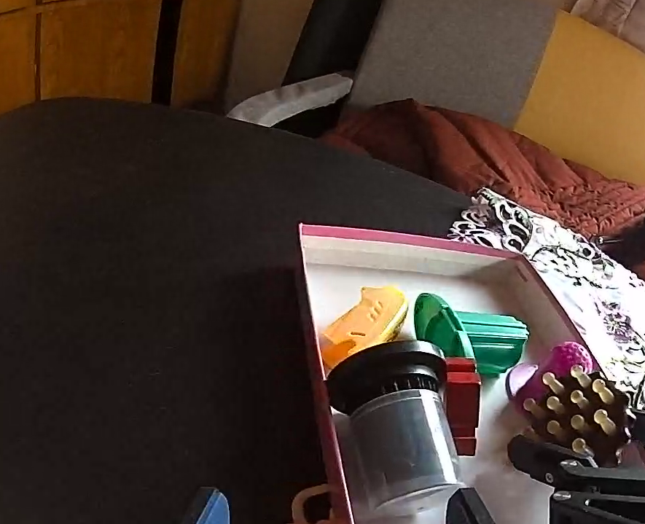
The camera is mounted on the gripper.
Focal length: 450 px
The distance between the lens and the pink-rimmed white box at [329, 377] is 19.6 cm.
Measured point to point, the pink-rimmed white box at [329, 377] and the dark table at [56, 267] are 22.2 cm apart.
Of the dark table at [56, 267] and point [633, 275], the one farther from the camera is point [633, 275].
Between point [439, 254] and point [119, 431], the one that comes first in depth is point [119, 431].
